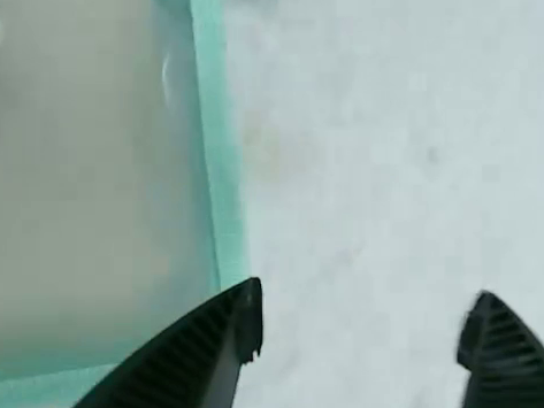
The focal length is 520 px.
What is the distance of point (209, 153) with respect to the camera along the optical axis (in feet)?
0.588

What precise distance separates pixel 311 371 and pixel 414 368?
0.044 m

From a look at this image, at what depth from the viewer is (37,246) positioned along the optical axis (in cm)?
16.1

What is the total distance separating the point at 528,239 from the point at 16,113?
0.202m

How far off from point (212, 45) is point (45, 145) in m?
0.064

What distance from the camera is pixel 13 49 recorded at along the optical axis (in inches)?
6.33

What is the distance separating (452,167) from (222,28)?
0.345 ft

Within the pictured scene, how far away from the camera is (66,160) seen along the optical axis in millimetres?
164

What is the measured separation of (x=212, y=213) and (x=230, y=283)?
0.083 ft

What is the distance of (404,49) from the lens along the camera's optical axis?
20.4cm

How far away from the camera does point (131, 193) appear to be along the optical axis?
17.0cm

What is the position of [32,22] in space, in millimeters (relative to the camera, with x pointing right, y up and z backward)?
(-73, 55, -163)

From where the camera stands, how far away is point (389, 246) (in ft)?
0.654

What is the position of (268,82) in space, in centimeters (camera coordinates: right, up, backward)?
(-0.1, 4.3, -18.6)

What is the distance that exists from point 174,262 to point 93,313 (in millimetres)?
29

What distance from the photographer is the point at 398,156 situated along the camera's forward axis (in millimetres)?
202

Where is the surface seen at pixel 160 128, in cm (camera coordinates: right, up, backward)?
(-3.7, 2.5, -17.4)

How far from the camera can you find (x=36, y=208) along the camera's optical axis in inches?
6.34
